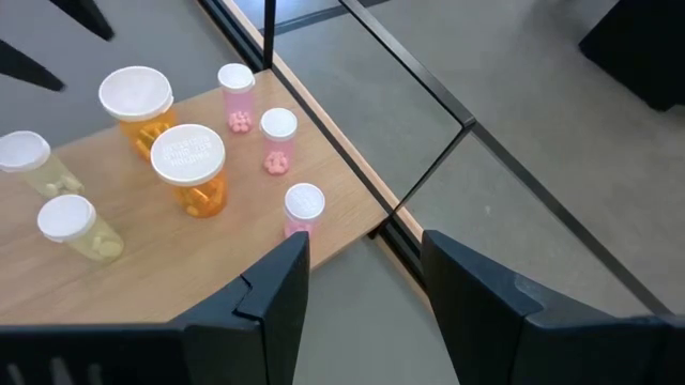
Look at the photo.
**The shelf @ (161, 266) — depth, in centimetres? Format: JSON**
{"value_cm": 25.0}

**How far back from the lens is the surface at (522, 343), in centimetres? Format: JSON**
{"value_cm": 6.1}

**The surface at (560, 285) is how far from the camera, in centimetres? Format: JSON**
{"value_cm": 133.9}

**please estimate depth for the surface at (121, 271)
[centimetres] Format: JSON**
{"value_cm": 24.4}

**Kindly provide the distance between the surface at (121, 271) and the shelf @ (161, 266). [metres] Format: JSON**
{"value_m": 0.026}

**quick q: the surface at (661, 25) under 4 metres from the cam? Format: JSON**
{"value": true}

